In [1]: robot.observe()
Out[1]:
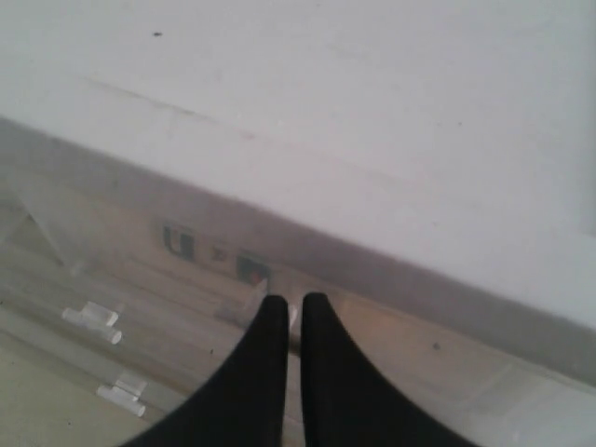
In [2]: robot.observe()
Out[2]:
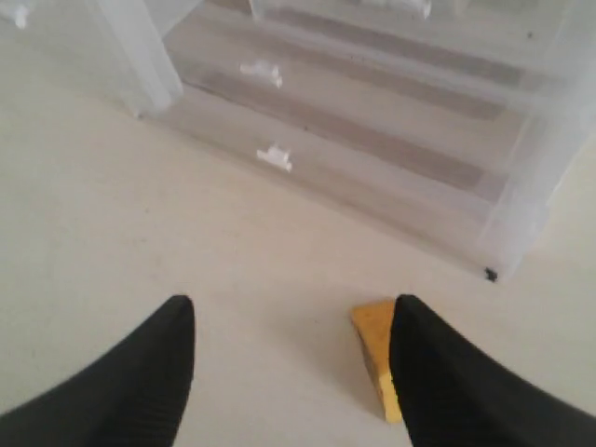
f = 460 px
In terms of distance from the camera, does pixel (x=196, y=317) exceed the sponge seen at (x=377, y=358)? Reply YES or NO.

YES

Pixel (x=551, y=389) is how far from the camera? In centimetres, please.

approximately 26.1 centimeters

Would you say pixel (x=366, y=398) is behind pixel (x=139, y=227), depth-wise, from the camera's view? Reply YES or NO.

NO

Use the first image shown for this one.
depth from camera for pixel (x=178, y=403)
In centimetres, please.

approximately 28.1 centimeters

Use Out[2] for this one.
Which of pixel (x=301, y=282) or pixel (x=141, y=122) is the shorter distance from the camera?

pixel (x=301, y=282)

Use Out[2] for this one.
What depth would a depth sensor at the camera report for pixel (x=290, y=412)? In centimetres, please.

approximately 27.3 centimeters

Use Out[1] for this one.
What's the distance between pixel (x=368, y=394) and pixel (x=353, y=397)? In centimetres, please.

approximately 0.3 centimeters

